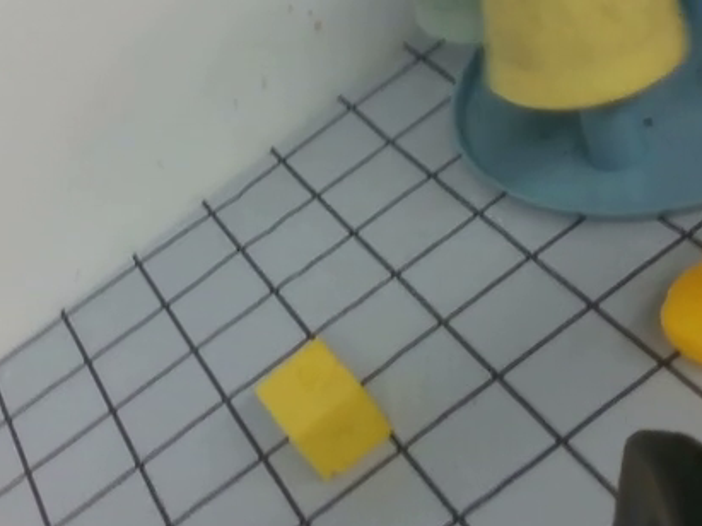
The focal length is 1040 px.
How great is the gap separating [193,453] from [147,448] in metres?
0.026

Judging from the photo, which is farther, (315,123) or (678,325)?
(315,123)

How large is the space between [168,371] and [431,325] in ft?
0.427

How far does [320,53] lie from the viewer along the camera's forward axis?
1.839ft

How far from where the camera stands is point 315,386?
1.317 feet

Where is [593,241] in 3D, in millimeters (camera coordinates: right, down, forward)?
(103, -9, 446)

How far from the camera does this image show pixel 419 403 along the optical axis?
42.3cm

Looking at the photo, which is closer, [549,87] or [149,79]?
[549,87]

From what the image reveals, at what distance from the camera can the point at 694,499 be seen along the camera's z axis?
0.318 ft

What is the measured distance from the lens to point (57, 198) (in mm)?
517

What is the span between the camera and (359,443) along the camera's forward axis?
41.1 centimetres

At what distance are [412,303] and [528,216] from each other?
6.6 centimetres

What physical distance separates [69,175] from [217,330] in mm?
110

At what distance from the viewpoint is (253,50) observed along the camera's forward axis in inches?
21.13

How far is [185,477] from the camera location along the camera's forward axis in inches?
17.44

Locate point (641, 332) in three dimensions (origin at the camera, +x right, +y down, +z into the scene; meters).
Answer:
(0.111, 0.027, 0.407)

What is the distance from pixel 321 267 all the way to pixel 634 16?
192 millimetres

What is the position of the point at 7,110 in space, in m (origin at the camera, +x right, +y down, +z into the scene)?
(-0.161, -0.072, 0.480)

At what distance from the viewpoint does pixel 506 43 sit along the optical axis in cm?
40.6

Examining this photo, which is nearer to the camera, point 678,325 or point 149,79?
point 678,325

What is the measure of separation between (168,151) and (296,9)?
3.93 inches
